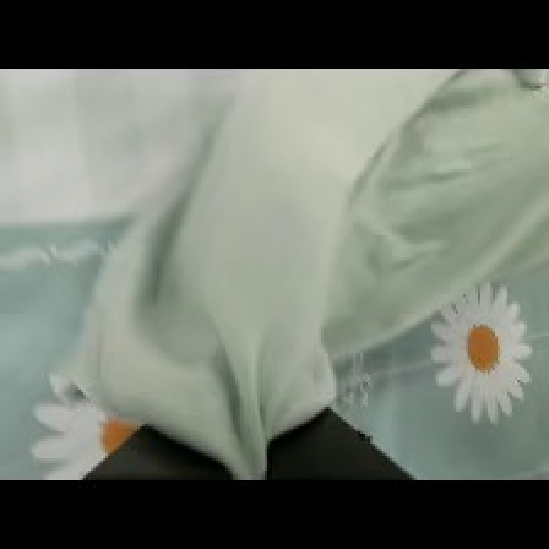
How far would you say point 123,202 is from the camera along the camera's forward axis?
1.229 ft

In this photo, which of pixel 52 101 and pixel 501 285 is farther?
pixel 501 285

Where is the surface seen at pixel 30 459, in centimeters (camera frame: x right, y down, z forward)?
(-12.9, 10.1, 33.8)

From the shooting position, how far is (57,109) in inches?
14.08

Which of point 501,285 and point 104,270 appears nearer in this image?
point 104,270

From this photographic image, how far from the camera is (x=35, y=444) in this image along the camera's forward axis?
1.115ft

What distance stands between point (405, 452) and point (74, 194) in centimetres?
31.2

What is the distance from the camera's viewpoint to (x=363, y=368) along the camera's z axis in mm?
454

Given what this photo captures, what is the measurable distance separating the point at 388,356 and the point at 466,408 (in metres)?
0.09

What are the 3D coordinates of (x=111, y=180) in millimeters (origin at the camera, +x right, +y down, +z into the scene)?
(-91, -66, 372)

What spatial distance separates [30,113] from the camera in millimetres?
350

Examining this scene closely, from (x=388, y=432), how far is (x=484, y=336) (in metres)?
0.13

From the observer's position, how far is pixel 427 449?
47.1 centimetres

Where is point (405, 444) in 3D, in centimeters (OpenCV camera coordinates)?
(11.8, 12.7, 46.2)

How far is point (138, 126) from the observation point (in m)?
0.38

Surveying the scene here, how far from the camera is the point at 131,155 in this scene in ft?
1.24

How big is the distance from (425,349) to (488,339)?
0.243 ft

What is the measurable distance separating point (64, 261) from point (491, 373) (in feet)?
1.21

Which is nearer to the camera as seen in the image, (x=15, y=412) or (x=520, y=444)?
(x=15, y=412)

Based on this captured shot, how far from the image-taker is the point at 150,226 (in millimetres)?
380

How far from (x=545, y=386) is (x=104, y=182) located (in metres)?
0.43
